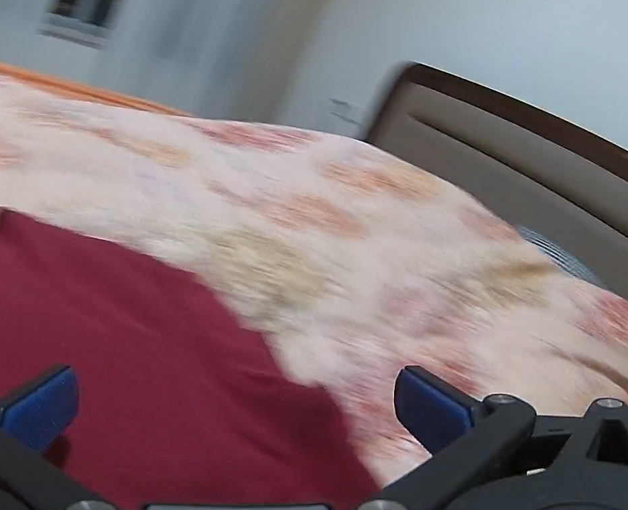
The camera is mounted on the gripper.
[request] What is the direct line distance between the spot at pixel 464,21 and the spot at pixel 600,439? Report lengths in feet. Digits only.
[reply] 7.6
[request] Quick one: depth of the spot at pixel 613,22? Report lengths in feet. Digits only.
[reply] 4.9
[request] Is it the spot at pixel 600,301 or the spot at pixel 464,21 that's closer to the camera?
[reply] spot at pixel 600,301
